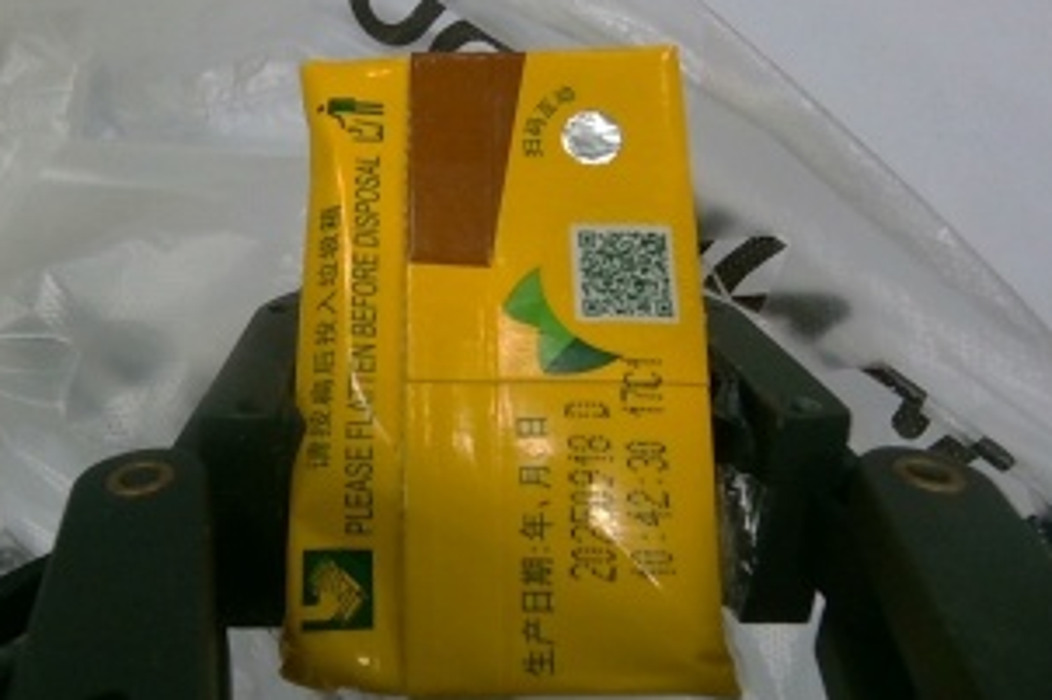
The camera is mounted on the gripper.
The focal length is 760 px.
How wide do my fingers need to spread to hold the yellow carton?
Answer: 0.042 metres
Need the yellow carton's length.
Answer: 0.066 metres
